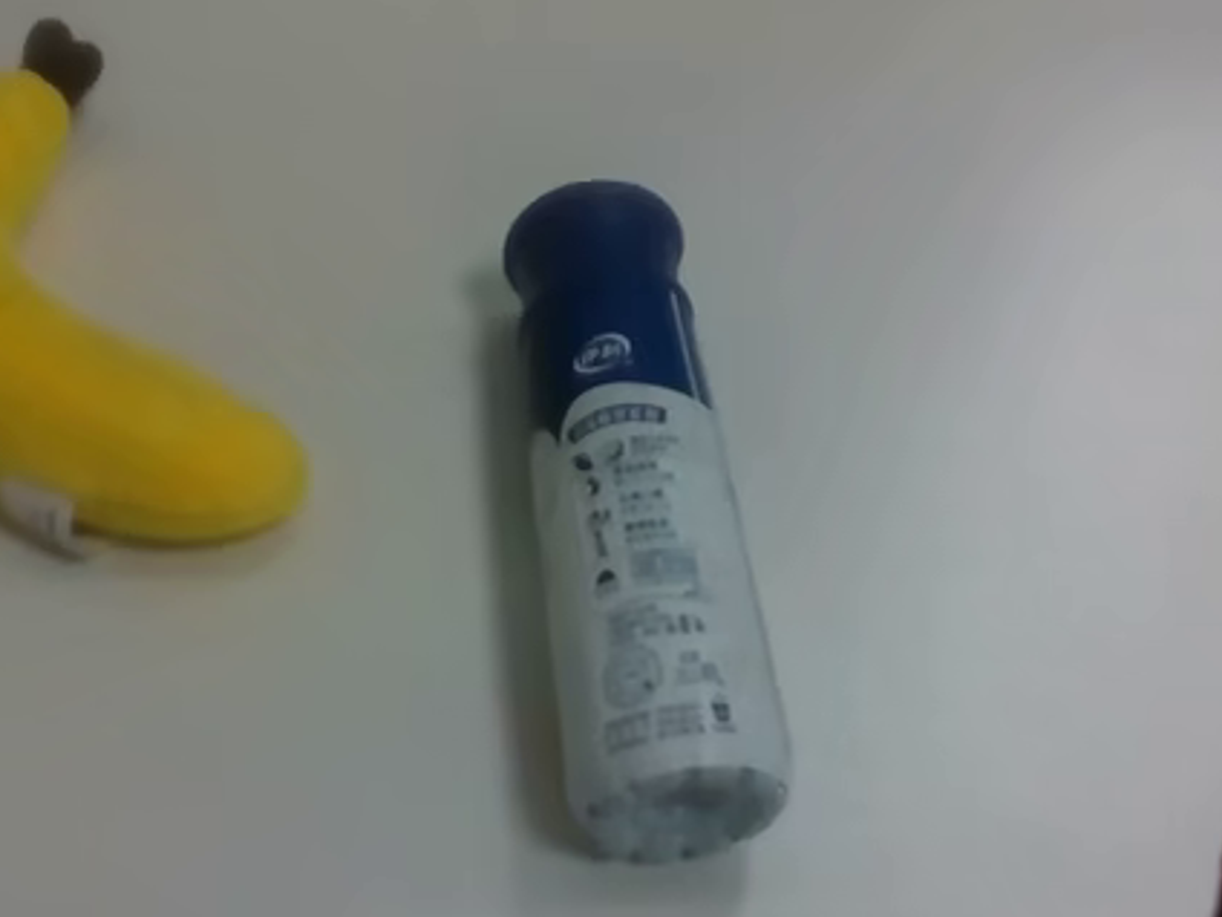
> Ignore everything else; how wide is the can at 641,540? Roughly is fine.
Approximately 5 cm.
> How far away does the can at 641,540 sit from the point where this was shot? Roughly is fine.
Approximately 38 cm.
